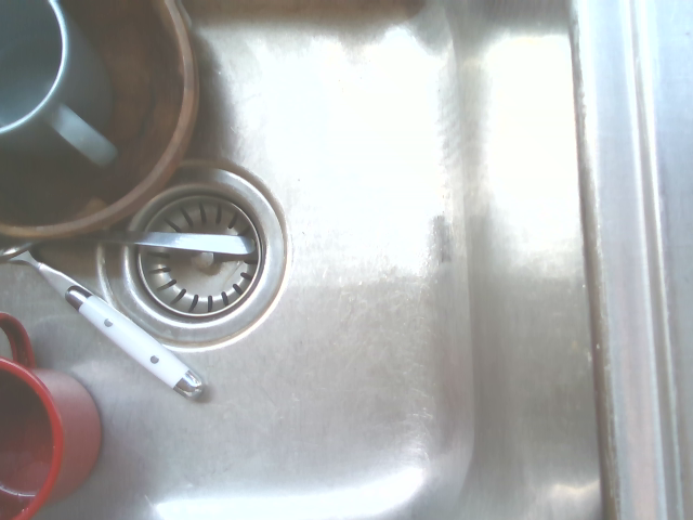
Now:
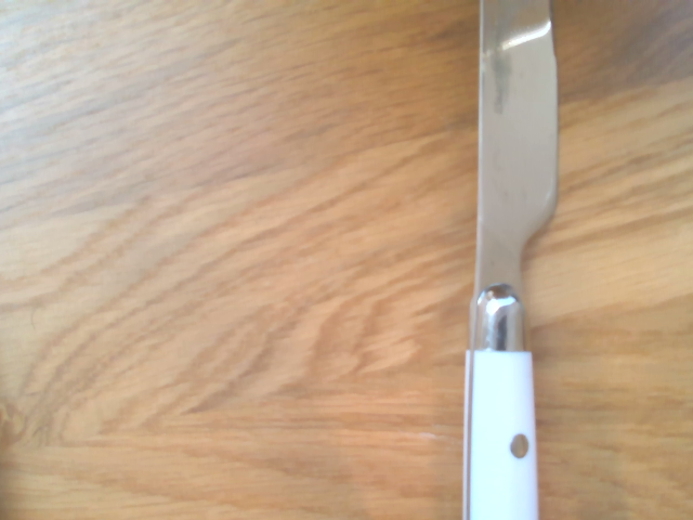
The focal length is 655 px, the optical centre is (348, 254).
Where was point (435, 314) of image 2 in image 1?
out of view
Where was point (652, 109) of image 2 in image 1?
out of view
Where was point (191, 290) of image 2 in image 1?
out of view
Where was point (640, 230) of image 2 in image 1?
out of view
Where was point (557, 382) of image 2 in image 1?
out of view
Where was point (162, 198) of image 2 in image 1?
out of view
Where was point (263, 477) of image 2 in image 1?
out of view
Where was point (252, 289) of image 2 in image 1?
out of view
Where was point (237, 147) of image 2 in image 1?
out of view
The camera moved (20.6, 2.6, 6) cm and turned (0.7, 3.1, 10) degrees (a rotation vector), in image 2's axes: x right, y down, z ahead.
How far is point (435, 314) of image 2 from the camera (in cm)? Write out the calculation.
In image 1: out of view, so can't triangulate
Depth ≈ 16.4 cm
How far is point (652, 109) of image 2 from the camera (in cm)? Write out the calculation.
In image 1: out of view, so can't triangulate
Depth ≈ 16.6 cm
